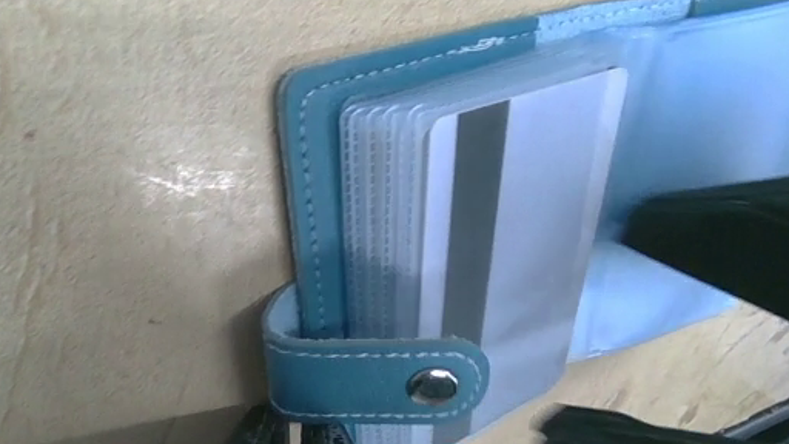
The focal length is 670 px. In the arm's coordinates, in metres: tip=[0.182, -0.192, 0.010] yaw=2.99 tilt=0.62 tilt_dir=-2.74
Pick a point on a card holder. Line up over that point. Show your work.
Card holder: pixel (349, 380)
Where the gripper would land: (283, 407)
Error right in the picture ~ 0.002 m
Error up in the picture ~ 0.022 m
Picture right, in the arm's axes = (cos(yaw), sin(yaw)) = (cos(2.99), sin(2.99)) = (-0.989, 0.151)
Picture up, in the arm's axes = (-sin(yaw), cos(yaw)) = (-0.151, -0.989)
Move = error right * picture right + error up * picture up = 0.002 * (-0.989, 0.151) + 0.022 * (-0.151, -0.989) = (-0.005, -0.021) m
Target = tip + move = (0.182, -0.192) + (-0.005, -0.021) = (0.177, -0.213) m
Distance to move = sqrt((-0.005)**2 + (-0.021)**2) = 0.022 m
Lined up to begin with (within 0.02 m)? 0.022 >= 0.02, so no
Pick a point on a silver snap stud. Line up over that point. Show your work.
Silver snap stud: pixel (435, 384)
Where the gripper would land: (283, 407)
Error right in the picture ~ 0.016 m
Error up in the picture ~ 0.021 m
Picture right, in the arm's axes = (cos(yaw), sin(yaw)) = (cos(2.99), sin(2.99)) = (-0.989, 0.151)
Picture up, in the arm's axes = (-sin(yaw), cos(yaw)) = (-0.151, -0.989)
Move = error right * picture right + error up * picture up = 0.016 * (-0.989, 0.151) + 0.021 * (-0.151, -0.989) = (-0.019, -0.018) m
Target = tip + move = (0.182, -0.192) + (-0.019, -0.018) = (0.163, -0.210) m
Distance to move = sqrt((-0.019)**2 + (-0.018)**2) = 0.026 m
Lined up to begin with (within 0.02 m)? 0.026 >= 0.02, so no
